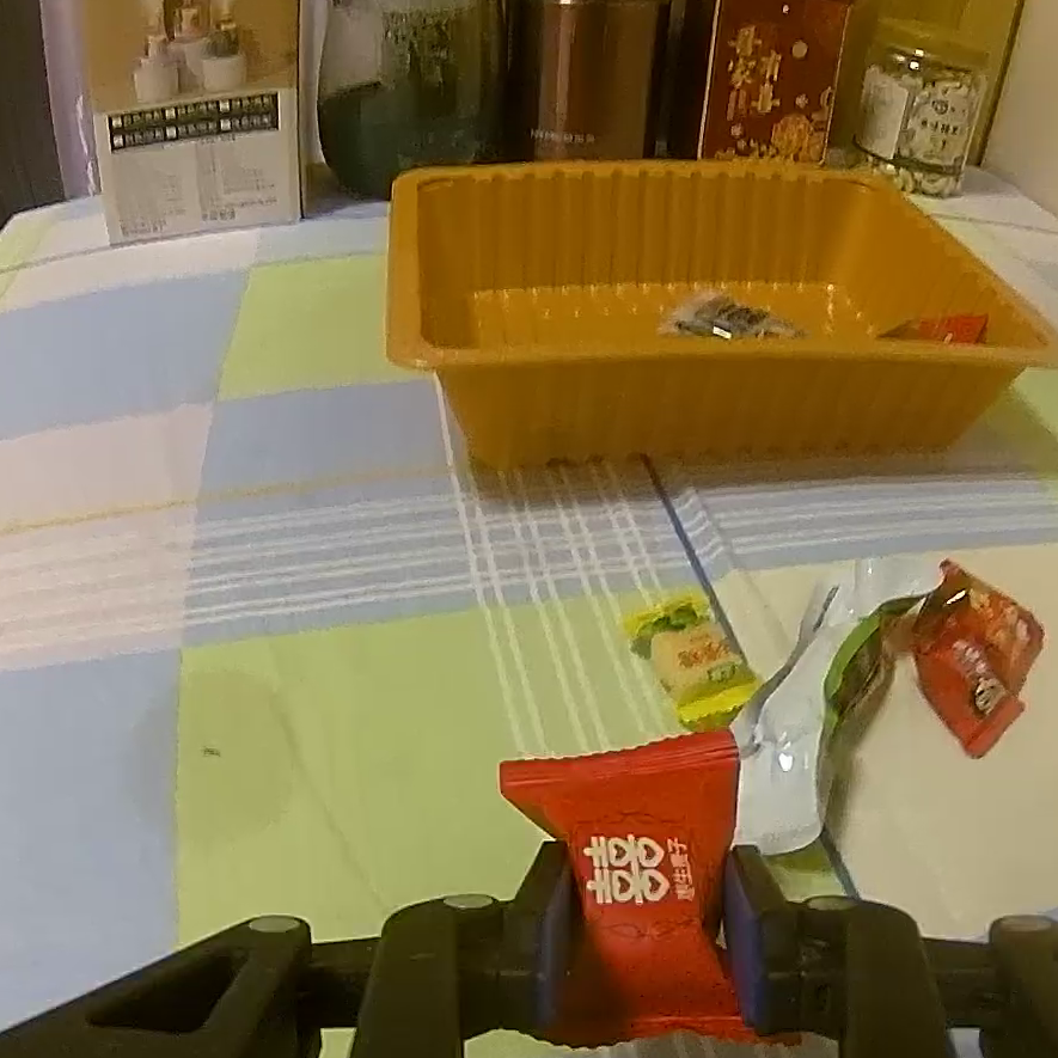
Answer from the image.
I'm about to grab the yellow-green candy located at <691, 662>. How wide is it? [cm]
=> 2.6 cm.
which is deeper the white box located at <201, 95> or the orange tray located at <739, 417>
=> The white box.
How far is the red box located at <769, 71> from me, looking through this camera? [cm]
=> 53.6 cm.
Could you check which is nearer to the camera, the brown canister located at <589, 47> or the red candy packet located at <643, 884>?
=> The red candy packet.
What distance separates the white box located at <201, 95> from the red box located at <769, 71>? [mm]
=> 383 mm.
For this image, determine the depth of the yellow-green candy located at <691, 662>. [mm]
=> 267 mm.
